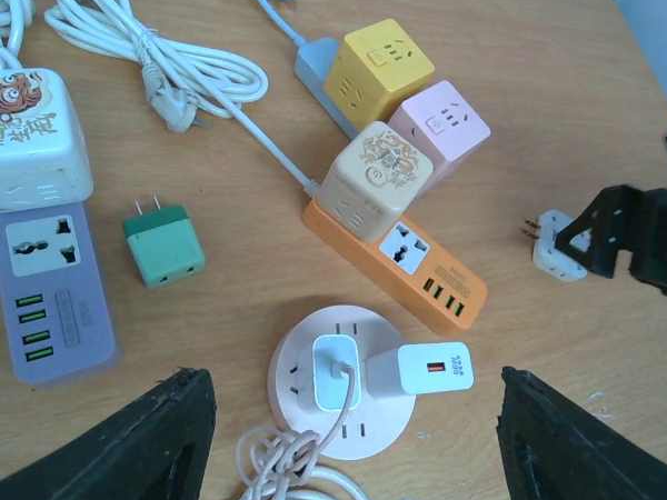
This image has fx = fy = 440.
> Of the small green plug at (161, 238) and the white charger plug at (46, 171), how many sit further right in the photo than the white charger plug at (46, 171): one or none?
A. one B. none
A
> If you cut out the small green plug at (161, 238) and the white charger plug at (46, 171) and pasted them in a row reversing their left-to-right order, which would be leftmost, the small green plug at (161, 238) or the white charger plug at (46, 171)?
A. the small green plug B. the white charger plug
A
